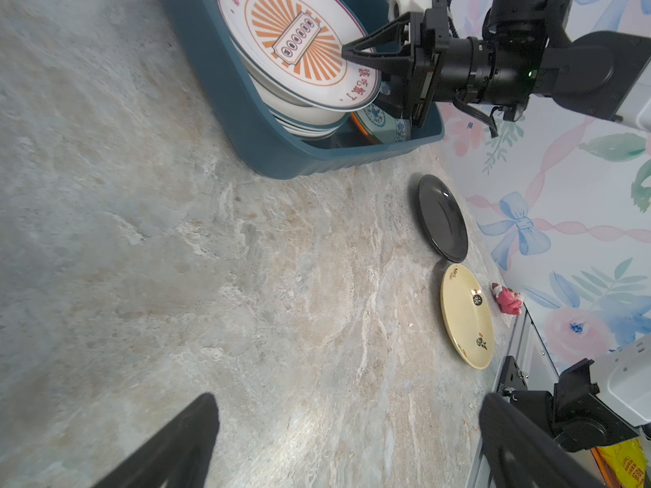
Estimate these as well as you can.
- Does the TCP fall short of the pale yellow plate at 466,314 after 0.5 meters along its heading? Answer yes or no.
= no
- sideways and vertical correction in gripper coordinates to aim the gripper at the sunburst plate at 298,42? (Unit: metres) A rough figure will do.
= left: 0.05; up: 0.14
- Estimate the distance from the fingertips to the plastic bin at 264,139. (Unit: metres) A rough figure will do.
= 0.18
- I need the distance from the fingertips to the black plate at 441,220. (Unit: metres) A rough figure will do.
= 0.42
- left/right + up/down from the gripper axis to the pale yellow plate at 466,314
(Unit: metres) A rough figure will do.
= right: 0.19; down: 0.21
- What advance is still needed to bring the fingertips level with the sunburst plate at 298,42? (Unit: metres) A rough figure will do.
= 0.27
